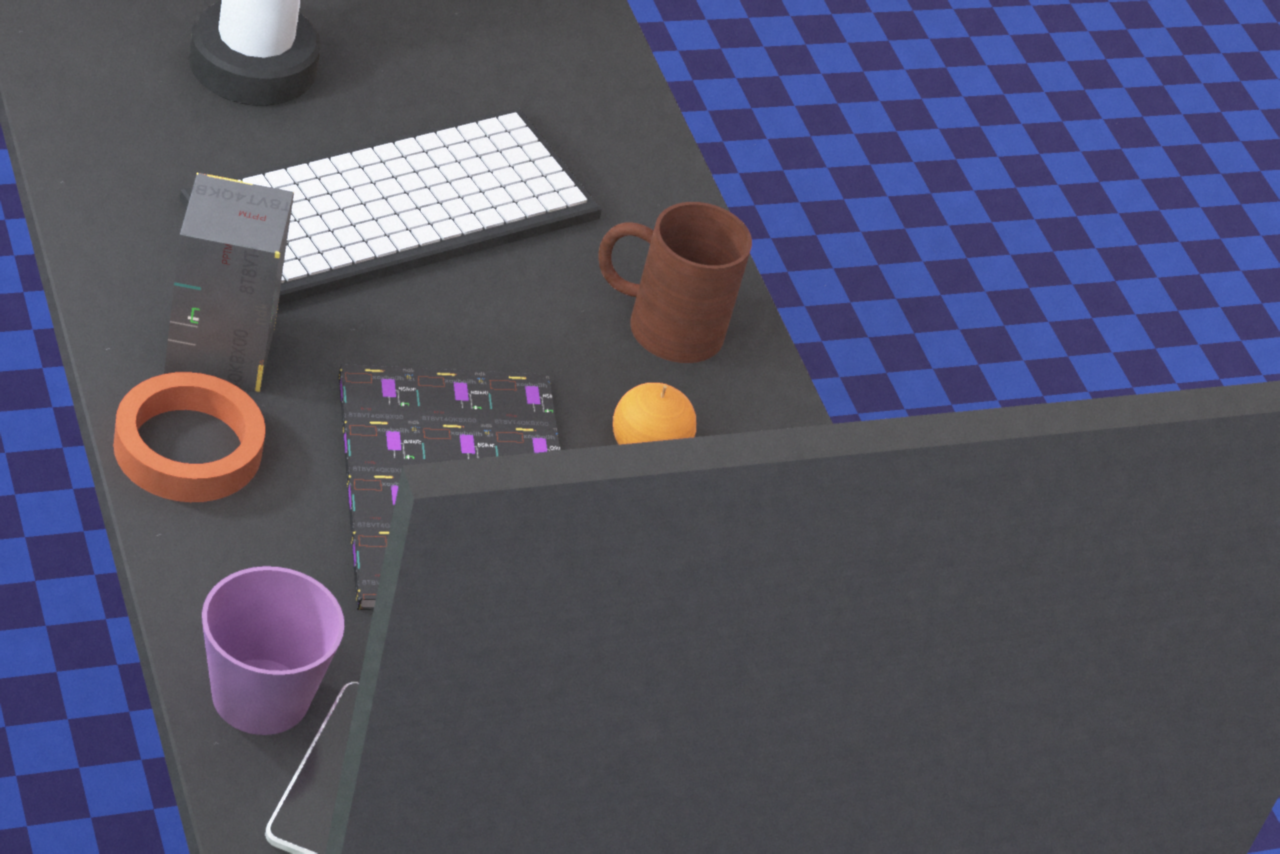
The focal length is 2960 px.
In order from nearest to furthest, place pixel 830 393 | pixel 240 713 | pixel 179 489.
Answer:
pixel 240 713, pixel 179 489, pixel 830 393

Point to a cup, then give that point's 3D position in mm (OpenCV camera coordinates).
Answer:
(271, 639), at (-241, 139, 1933)

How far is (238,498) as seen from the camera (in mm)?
2044

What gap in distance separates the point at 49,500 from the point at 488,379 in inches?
37.87

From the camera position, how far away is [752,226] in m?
3.50

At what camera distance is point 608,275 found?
2.23m

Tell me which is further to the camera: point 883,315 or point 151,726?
point 883,315

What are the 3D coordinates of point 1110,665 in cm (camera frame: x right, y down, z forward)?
(24.6, 12.5, 154.6)

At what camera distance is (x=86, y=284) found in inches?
85.20

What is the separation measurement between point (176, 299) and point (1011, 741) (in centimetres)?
76.1

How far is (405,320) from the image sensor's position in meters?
2.20

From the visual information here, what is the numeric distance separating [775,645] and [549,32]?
114.3 centimetres

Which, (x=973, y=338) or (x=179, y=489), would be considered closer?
(x=179, y=489)

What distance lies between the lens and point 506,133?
2.35 meters

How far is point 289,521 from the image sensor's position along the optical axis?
203.9 cm

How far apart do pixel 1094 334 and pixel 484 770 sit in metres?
2.15

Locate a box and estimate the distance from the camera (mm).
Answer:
(228,280), 2048 mm

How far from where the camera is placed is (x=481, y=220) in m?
2.27

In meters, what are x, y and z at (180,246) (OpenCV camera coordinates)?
(-0.315, -0.124, 2.029)
